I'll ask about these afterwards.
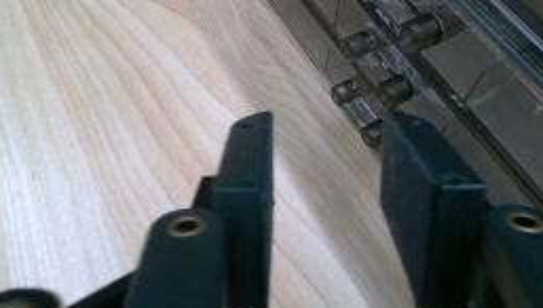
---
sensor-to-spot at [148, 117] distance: 23.2 cm.
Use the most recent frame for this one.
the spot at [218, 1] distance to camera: 26.5 cm.
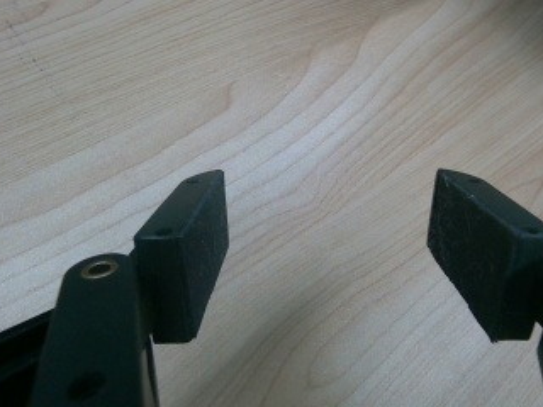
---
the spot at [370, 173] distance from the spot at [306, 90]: 5.6 cm.
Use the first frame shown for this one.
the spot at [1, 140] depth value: 22.7 cm.
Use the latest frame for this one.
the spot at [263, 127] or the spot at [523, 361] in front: The spot at [523, 361].
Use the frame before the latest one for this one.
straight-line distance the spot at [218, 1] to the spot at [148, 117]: 8.4 cm.
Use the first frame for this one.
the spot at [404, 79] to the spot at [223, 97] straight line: 9.9 cm.
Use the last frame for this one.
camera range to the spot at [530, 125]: 19.0 cm.
